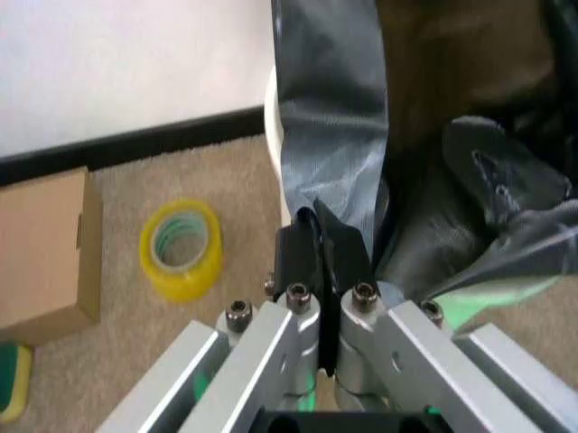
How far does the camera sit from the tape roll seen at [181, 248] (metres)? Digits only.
0.484
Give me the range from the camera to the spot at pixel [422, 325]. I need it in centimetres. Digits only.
7.3
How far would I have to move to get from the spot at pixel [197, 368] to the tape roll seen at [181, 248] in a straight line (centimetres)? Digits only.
44.1
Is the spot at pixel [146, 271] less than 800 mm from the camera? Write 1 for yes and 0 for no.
1
